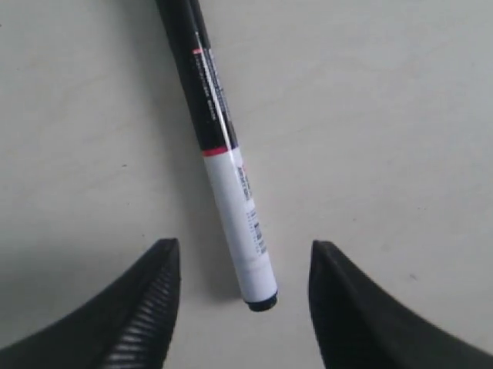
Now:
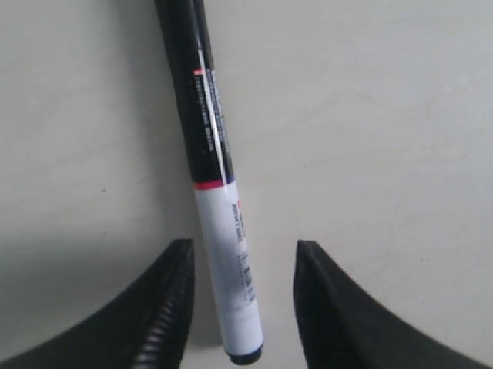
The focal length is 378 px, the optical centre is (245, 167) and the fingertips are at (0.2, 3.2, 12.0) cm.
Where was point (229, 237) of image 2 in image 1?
[238, 197]
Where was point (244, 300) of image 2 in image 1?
[256, 251]
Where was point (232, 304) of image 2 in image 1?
[245, 255]
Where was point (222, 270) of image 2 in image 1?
[234, 227]
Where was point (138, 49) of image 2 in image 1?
[141, 35]
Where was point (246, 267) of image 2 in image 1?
[256, 222]
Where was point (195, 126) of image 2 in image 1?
[198, 99]
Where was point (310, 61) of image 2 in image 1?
[301, 32]
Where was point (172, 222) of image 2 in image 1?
[186, 187]
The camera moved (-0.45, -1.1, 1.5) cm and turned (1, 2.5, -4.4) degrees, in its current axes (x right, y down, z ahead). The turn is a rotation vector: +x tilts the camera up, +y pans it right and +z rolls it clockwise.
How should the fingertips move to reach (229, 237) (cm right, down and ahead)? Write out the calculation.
In image 1: (238, 197)
Lens distortion: small
Without the rotation = (238, 197) rotated by (-1, -2.5, 4.4) degrees = (219, 202)
Disparity in y = 202 - 237 = -35 px
Pixels from centre = 202 - 167 = 35 px
Depth = (focal length × move down - pixels from centre × move ahead) / disparity = (378 × (-1.1) - 35 × 1.5) / (-35) = (-415.8 - 52.5) / (-35) = -468.3 / (-35) = 13.4 cm
Right of the camera = (x - centre x) × depth / focal length = (229 - 245) × 13.4 / 378 = -0.6 cm
Down from the camera = (y - centre y) × depth / focal length = (237 - 167) × 13.4 / 378 = 2.5 cm
Offset = (right, down, depth) - fingertips = (-0.6, 2.5, 13.4) - (0.2, 3.2, 12.0) = (-0.8, -0.7, 1.4) cm
Between the fingers? no
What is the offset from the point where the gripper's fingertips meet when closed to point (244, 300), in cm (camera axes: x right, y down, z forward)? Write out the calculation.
In image 1: (256, 251)
Lens distortion: small
Without the rotation = (256, 251) rotated by (-1, -2.5, 4.4) degrees = (233, 258)
Disparity in y = 258 - 300 = -42 px
Pixels from centre = 258 - 167 = 91 px
Depth = (focal length × move down - pixels from centre × move ahead) / disparity = (378 × (-1.1) - 91 × 1.5) / (-42) = (-415.8 - 136.5) / (-42) = -552.3 / (-42) = 13.1 cm
Right of the camera = (x - centre x) × depth / focal length = (244 - 245) × 13.1 / 378 = 0.0 cm
Down from the camera = (y - centre y) × depth / focal length = (300 - 167) × 13.1 / 378 = 4.6 cm
Offset = (right, down, depth) - fingertips = (0.0, 4.6, 13.1) - (0.2, 3.2, 12.0) = (-0.2, 1.4, 1.1) cm
Between the fingers? maybe
